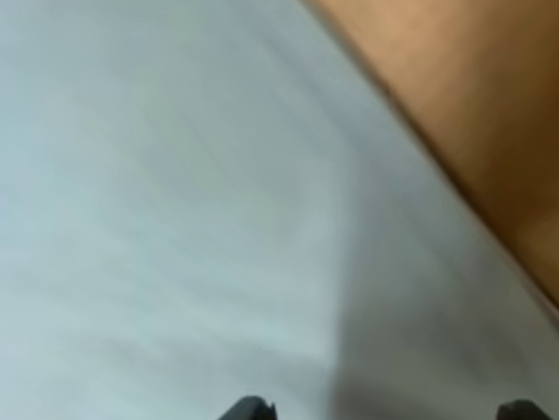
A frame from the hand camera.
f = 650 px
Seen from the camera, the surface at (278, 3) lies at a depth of 11.9 cm.
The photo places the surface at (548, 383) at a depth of 12.3 cm.
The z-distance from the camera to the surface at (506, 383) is 12.6 cm.
